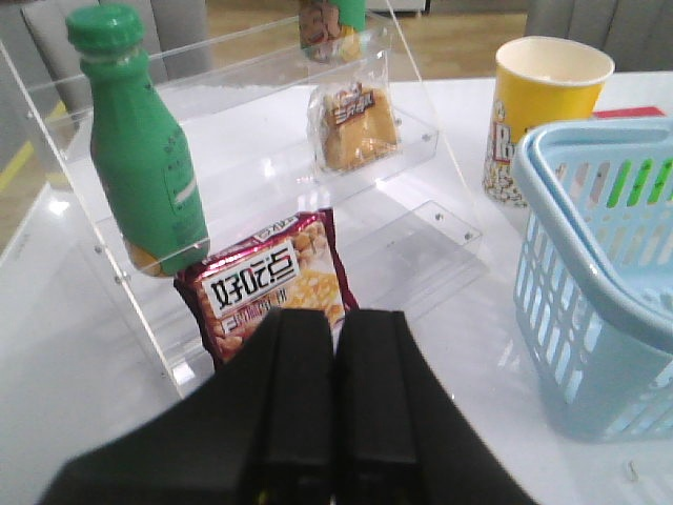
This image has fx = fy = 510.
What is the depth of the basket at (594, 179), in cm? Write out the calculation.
Actual size ≈ 25.6 cm
Edges: (592, 120), (592, 439)
Size in pixels = 439 − 120 = 319 px
Depth = focal length × actual size ÷ size in pixels = 510 × 25.6 ÷ 319 = 40.9 cm
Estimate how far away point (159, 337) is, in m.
0.498
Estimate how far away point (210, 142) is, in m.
0.762
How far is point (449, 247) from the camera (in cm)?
58.9
